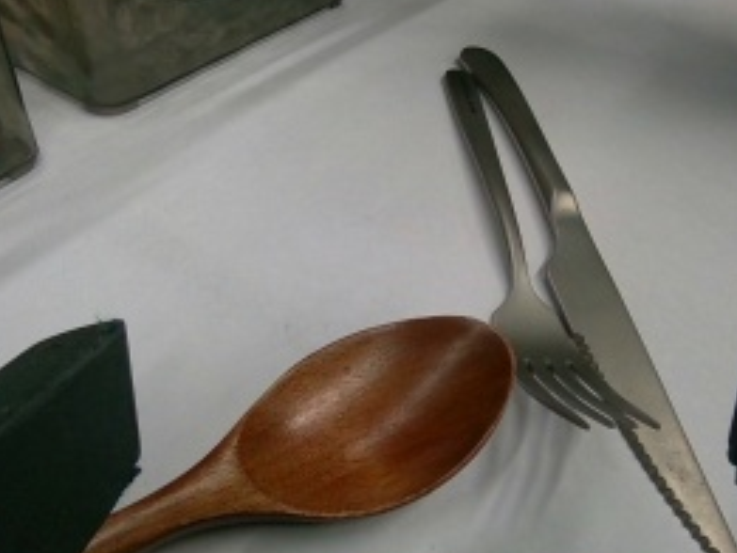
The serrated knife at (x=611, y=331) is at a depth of 17.2 cm.
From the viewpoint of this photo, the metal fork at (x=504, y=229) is 19.7 cm away.
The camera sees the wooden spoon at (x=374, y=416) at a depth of 13.6 cm.
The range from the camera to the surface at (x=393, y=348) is 14.6 cm.
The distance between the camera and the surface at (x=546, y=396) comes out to 15.3 cm.
